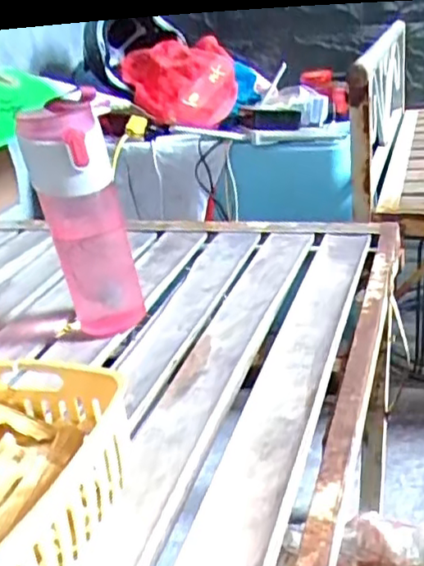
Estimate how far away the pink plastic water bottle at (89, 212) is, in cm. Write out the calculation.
Endpoints: (54, 98), (105, 337)
Real span ≈ 23.1 cm
Apparent span = √((105 − 54)² + (337 − 98)²) = 244 px
Focal length ≈ 640 px
Depth = focal length × real span ÷ apparent span = 640 × 23.1 ÷ 244 = 60.6 cm
